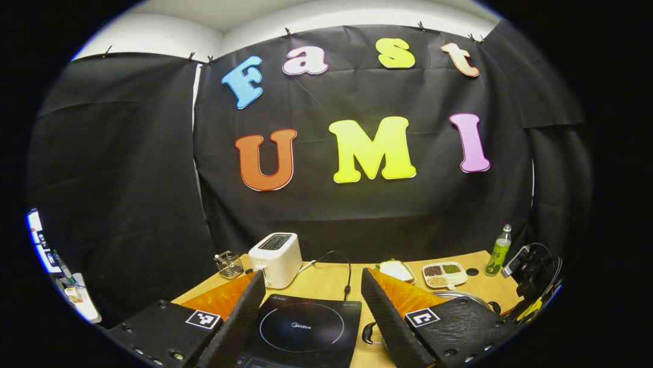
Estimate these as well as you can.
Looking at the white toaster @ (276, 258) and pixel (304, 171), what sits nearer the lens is the white toaster @ (276, 258).
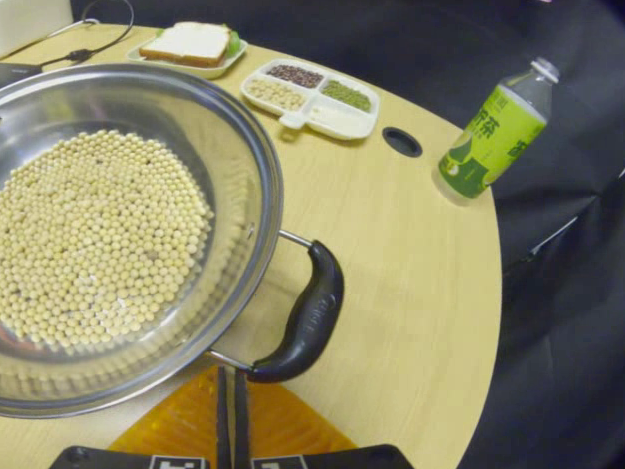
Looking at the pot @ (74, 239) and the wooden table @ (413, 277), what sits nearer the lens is the pot.
